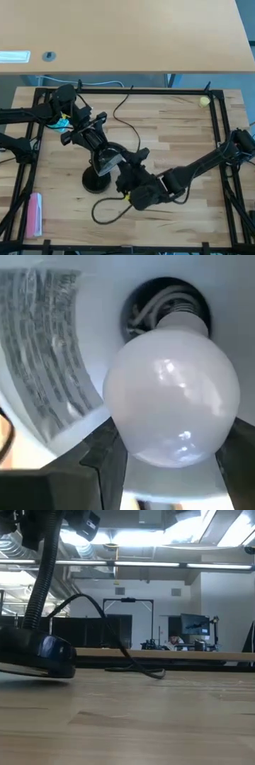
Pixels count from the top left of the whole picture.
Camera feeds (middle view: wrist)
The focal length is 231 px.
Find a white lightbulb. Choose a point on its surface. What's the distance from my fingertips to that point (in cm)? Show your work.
Where the fingertips would meet: at (169, 420), depth ≈ 10.9 cm
White lightbulb: at (173, 396), depth ≈ 7.2 cm
Forward = object depth - fingertip depth = 7.2 - 10.9 = -3.7 cm
Right of the fingertips ≈ -0.2 cm
Down from the fingertips ≈ -1.3 cm
Straight-line distance = √(forward² + right² + down²) = √((-3.7)² + (-0.2)² + (-1.3)²) = 3.9 cm
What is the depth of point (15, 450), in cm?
34.4
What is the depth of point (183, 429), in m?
0.073
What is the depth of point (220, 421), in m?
0.074
